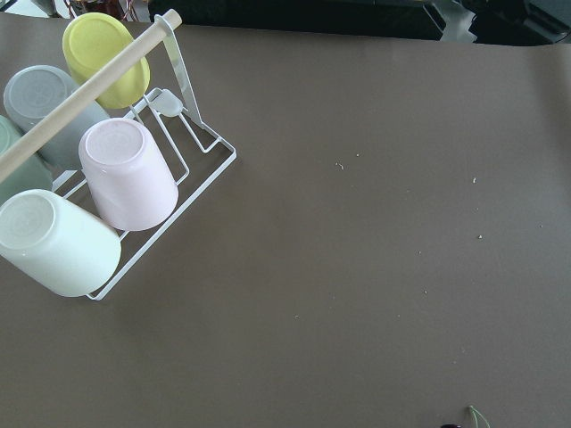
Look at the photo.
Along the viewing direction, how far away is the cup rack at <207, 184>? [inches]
19.2 in
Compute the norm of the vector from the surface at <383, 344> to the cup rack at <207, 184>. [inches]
10.6 in
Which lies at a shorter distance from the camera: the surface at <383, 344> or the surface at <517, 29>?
The surface at <383, 344>
